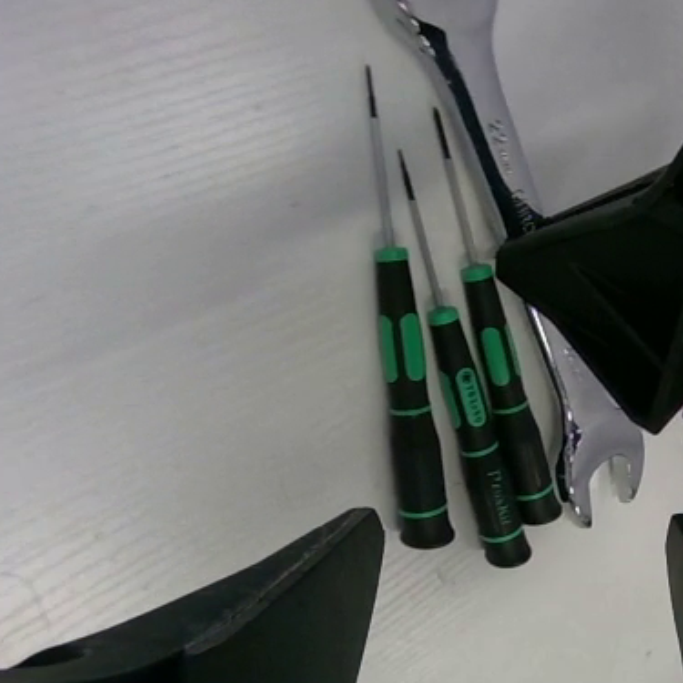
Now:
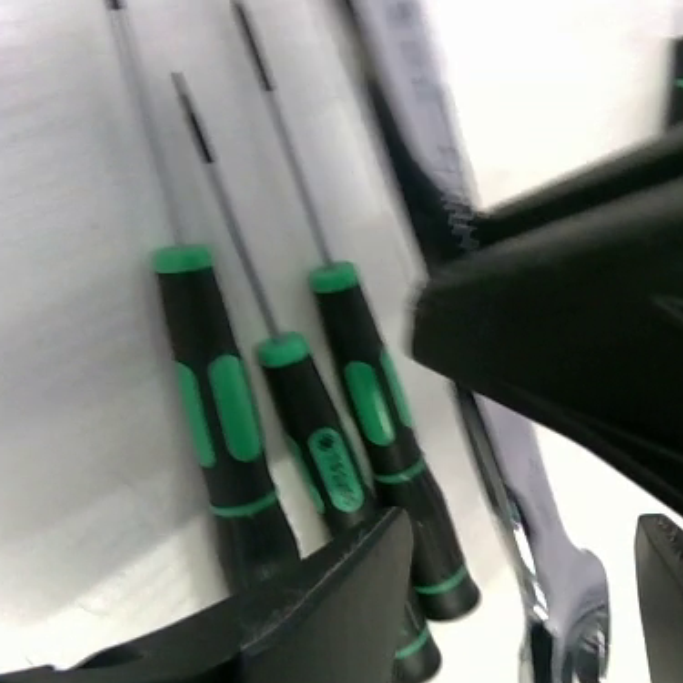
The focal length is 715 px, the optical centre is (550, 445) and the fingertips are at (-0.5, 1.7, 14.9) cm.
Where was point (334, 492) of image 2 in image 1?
[468, 412]
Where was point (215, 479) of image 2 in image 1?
[395, 391]
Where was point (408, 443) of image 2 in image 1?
[517, 387]
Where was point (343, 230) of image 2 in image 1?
[484, 244]
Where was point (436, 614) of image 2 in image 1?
[528, 519]
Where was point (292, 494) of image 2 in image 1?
[439, 410]
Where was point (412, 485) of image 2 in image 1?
[520, 415]
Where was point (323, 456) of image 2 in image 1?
[464, 386]
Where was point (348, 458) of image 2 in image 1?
[478, 390]
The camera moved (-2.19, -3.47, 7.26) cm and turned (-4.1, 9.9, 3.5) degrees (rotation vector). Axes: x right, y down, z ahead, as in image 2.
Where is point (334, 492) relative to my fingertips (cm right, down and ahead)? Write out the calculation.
In image 1: (468, 412)
Lens distortion: small
With the camera's turn undone = (468, 412) rotated by (4.1, -9.9, -3.5) degrees = (335, 367)
Shift in y = 367 - 492 = -125 px
Pixels from centre = 367 - 445 = -78 px
Depth = (focal length × move down - pixels from centre × move ahead) / shift = (715 × (-3.47) - (-78) × 7.26) / (-125) = (-2481.05 - (-566.28)) / (-125) = -1914.77 / (-125) = 15.3 cm
Right of the camera = (x - centre x) × depth / focal length = (334 - 550) × 15.3 / 715 = -4.6 cm
Down from the camera = (y - centre y) × depth / focal length = (492 - 445) × 15.3 / 715 = 1.0 cm
From the fingertips = (right, down, depth) - fingertips = (-4.6, 1.0, 15.3) - (-0.5, 1.7, 14.9) = (-4.1, -0.7, 0.4) cm
If I closed now, would that point be between the fingertips? maybe
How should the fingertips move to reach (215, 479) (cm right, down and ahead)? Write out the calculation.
In image 1: (395, 391)
Lens distortion: small
With the camera's turn undone = (395, 391) rotated by (4.1, -9.9, -3.5) degrees = (253, 349)
Shift in y = 349 - 479 = -130 px
Pixels from centre = 349 - 445 = -96 px
Depth = (focal length × move down - pixels from centre × move ahead) / shift = (715 × (-3.47) - (-96) × 7.26) / (-130) = (-2481.05 - (-696.96)) / (-130) = -1784.09 / (-130) = 13.7 cm
Right of the camera = (x - centre x) × depth / focal length = (215 - 550) × 13.7 / 715 = -6.4 cm
Down from the camera = (y - centre y) × depth / focal length = (479 - 445) × 13.7 / 715 = 0.7 cm
From the fingertips = (right, down, depth) - fingertips = (-6.4, 0.7, 13.7) - (-0.5, 1.7, 14.9) = (-5.9, -1.0, -1.2) cm
If I closed now, would that point be between the fingertips? no
